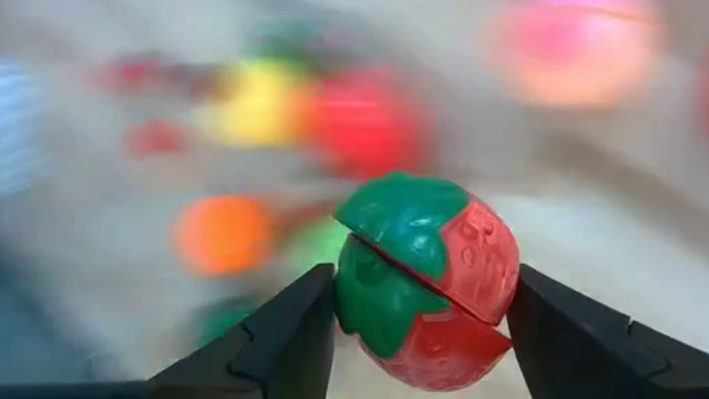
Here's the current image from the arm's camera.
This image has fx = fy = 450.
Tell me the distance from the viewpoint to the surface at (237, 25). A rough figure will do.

0.30 m

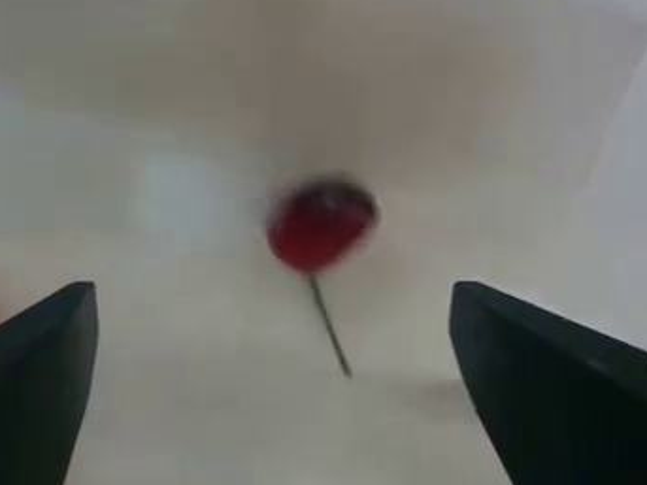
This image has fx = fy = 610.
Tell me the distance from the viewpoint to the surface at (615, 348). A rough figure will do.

0.09 m

